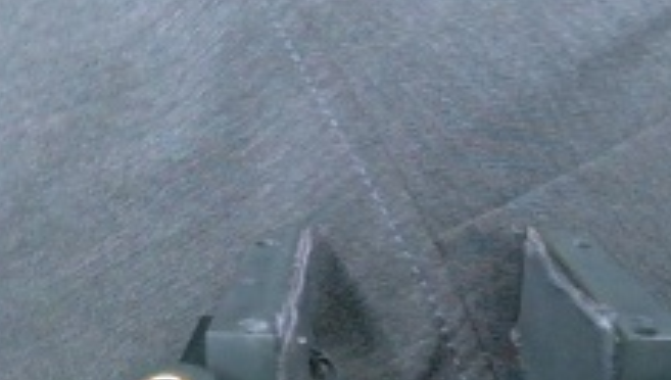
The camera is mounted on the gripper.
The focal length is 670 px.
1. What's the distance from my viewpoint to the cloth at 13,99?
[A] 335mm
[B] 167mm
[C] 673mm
B
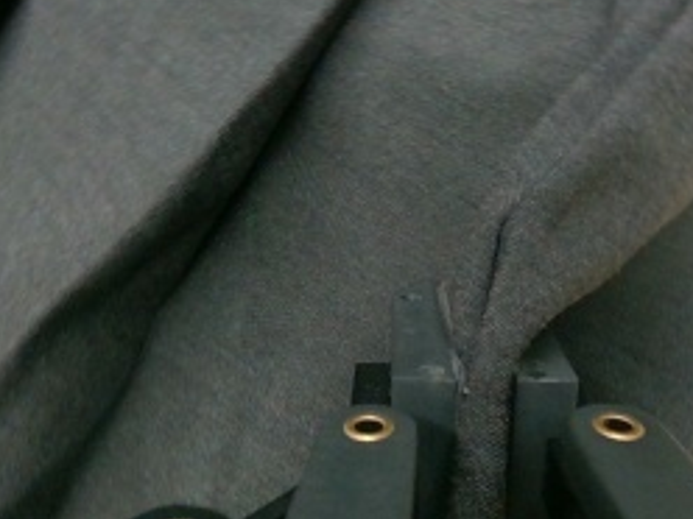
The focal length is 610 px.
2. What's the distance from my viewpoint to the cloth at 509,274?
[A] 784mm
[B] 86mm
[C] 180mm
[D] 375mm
B
